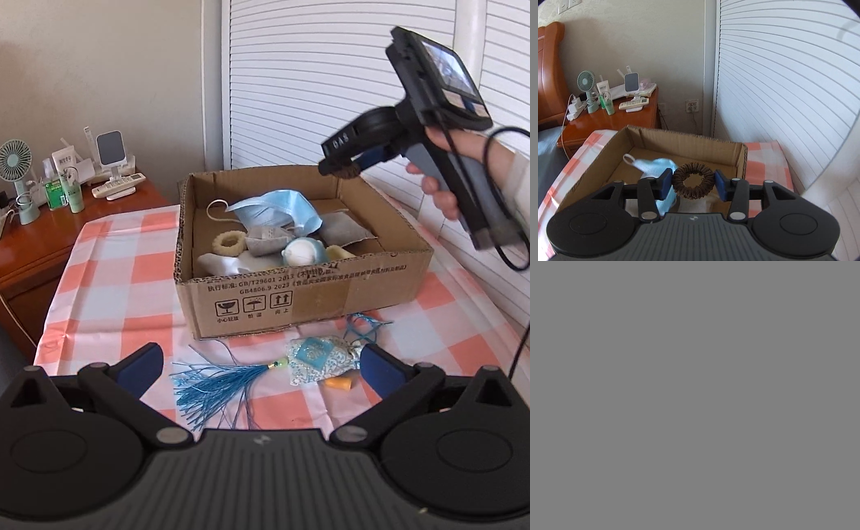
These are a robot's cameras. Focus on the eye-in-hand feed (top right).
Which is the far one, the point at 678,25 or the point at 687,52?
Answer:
The more distant is the point at 687,52.
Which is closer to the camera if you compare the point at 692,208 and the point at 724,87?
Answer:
It looks like the point at 692,208 is nearer.
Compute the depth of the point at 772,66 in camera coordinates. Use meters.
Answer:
Around 0.323 m.
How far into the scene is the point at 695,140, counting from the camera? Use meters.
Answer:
I'd say 0.276 m.
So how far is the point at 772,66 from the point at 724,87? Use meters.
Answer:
Straight line: 0.397 m.
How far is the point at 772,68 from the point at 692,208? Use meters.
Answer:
~0.375 m
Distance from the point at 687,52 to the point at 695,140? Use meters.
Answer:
About 0.654 m.
